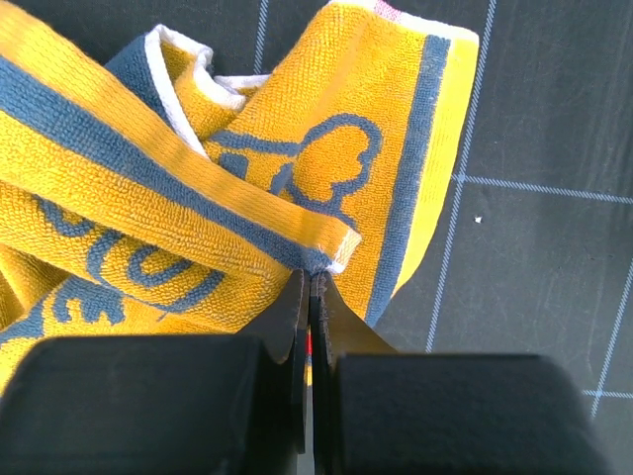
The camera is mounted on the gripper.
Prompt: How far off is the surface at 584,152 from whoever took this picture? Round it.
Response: About 0.19 metres from the camera.

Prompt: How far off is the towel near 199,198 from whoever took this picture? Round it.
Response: About 0.13 metres from the camera.

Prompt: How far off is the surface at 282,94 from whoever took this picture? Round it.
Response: About 0.15 metres from the camera.

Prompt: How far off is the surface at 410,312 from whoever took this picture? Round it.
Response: About 0.20 metres from the camera.

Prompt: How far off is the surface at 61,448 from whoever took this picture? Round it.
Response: About 0.03 metres from the camera.

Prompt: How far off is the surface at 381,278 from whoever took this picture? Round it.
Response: About 0.16 metres from the camera.

